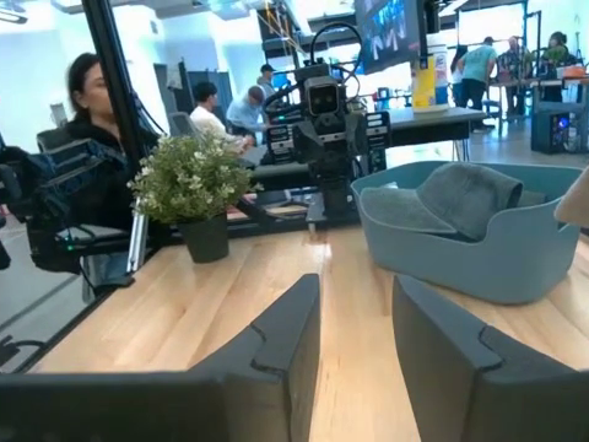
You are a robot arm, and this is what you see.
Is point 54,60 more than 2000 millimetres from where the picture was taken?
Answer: Yes.
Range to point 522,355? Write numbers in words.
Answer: Sixty-one millimetres.
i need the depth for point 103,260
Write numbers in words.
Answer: Eight hundred forty-seven millimetres.
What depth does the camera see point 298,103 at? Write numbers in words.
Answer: Six hundred twenty-four millimetres.
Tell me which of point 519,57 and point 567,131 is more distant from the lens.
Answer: Point 519,57.
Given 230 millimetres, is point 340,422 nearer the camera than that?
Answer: No.
